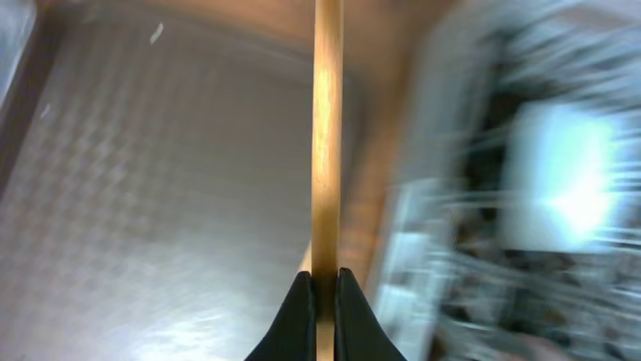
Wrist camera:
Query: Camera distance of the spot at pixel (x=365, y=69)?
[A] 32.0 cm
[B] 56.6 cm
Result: [A]
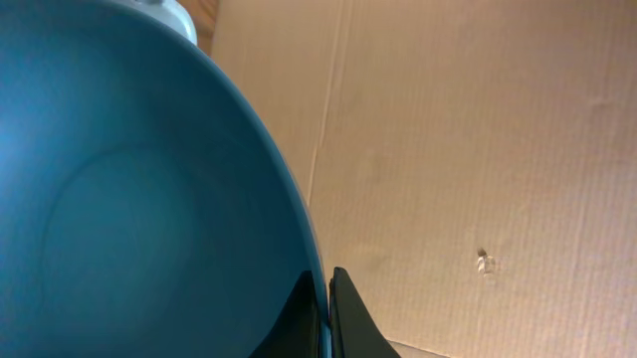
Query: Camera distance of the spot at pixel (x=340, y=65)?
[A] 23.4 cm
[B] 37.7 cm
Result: [B]
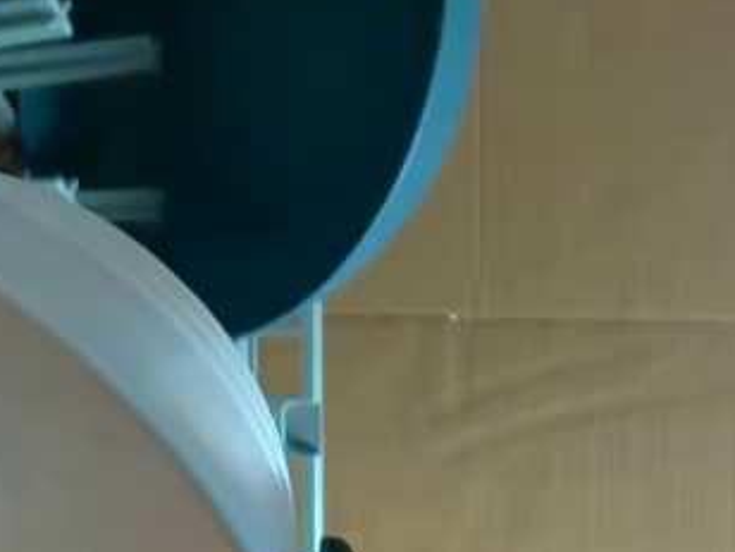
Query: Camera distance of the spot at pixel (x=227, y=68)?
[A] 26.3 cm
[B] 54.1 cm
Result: [A]
